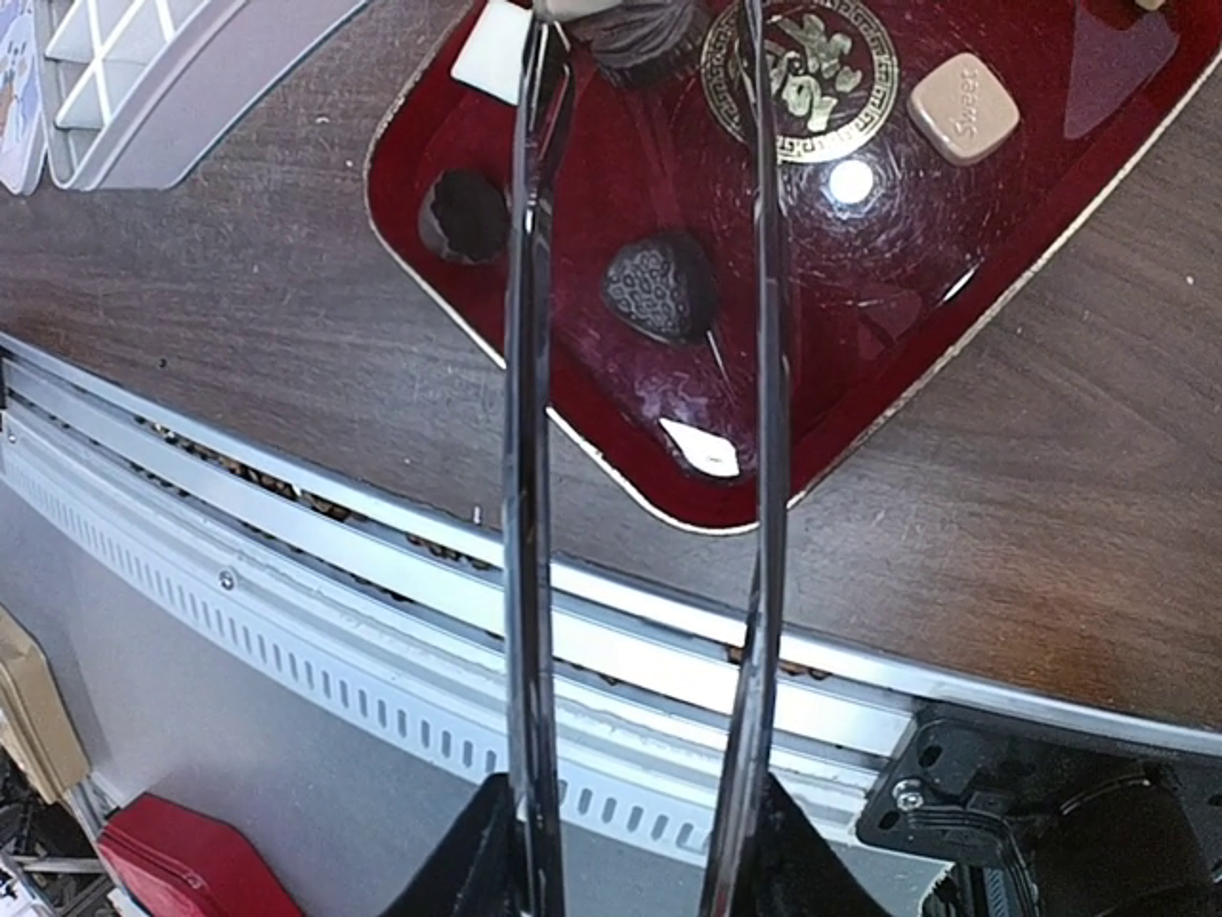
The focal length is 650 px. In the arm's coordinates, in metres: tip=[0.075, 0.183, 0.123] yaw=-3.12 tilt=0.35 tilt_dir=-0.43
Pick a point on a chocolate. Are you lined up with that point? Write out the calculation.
Chocolate: pixel (464, 211)
Going straight down, the gripper lands at: (745, 534)
Offset right in the picture ≈ -0.078 m
Offset up in the picture ≈ 0.100 m
Picture right, in the arm's axes = (cos(yaw), sin(yaw)) = (cos(-3.12), sin(-3.12)) = (-1.000, -0.022)
Picture up, in the arm's axes = (-sin(yaw), cos(yaw)) = (0.022, -1.000)
Move = offset right × picture right + offset up × picture up = -0.078 × (-1.000, -0.022) + 0.100 × (0.022, -1.000) = (0.080, -0.098) m
New position = tip + move = (0.075, 0.183) + (0.080, -0.098) = (0.155, 0.085) m
Distance to move = √(0.080² + (-0.098)²) = 0.127 m
Lined up (within 0.02 m)? 0.127 ≥ 0.02, so no
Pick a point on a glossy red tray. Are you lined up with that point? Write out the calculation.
Glossy red tray: pixel (898, 272)
Going straight down, the gripper lands at: (745, 534)
Offset right in the picture ≈ 0.042 m
Offset up in the picture ≈ 0.081 m
Picture right, in the arm's axes = (cos(yaw), sin(yaw)) = (cos(-3.12), sin(-3.12)) = (-1.000, -0.022)
Picture up, in the arm's axes = (-sin(yaw), cos(yaw)) = (0.022, -1.000)
Move = offset right × picture right + offset up × picture up = 0.042 × (-1.000, -0.022) + 0.081 × (0.022, -1.000) = (-0.040, -0.082) m
New position = tip + move = (0.075, 0.183) + (-0.040, -0.082) = (0.035, 0.101) m
Distance to move = √((-0.040)² + (-0.082)²) = 0.091 m
Lined up (within 0.02 m)? 0.091 ≥ 0.02, so no
